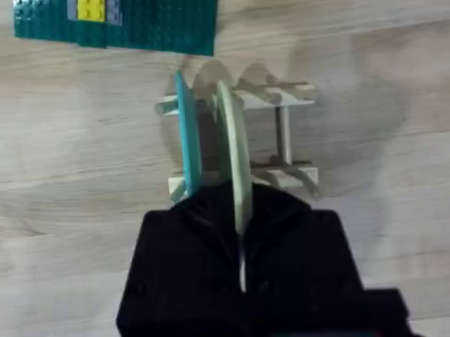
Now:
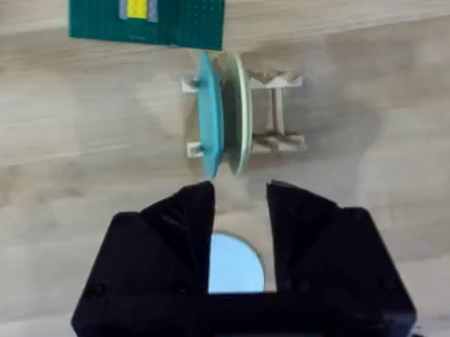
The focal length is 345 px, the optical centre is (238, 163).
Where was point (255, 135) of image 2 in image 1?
[254, 164]
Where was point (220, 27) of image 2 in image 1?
[211, 26]
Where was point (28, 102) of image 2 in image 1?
out of view
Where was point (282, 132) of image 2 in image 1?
[289, 161]
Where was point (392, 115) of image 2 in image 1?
[432, 141]
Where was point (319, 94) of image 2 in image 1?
[338, 114]
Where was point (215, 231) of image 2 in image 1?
hidden
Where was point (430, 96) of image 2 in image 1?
out of view
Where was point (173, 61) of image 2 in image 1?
[150, 70]
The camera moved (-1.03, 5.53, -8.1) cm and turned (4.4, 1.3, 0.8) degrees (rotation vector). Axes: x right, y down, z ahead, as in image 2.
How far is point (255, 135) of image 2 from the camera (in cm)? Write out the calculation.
In image 1: (254, 164)
Lens distortion: small
Without the rotation = (254, 164) rotated by (-4.4, -1.3, -0.8) degrees = (246, 190)
Shift in y = 190 − 135 = 55 px
Pixels from centre = 190 − 163 = 27 px
Depth = (focal length × move down − pixels from centre × move ahead) ÷ shift = (345 × 5.53 − 27 × (-8.1)) ÷ 55 = (1907.85 − (-218.7)) ÷ 55 = 2126.55 ÷ 55 = 38.7 cm
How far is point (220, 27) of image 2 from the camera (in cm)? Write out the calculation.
In image 1: (211, 26)
Lens distortion: small
Without the rotation = (211, 26) rotated by (-4.4, -1.3, -0.8) degrees = (202, 56)
Shift in y = 56 − 27 = 29 px
Pixels from centre = 56 − 163 = -107 px
Depth = (focal length × move down − pixels from centre × move ahead) ÷ shift = (345 × 5.53 − (-107) × (-8.1)) ÷ 29 = (1907.85 − 866.7) ÷ 29 = 1041.15 ÷ 29 = 35.9 cm
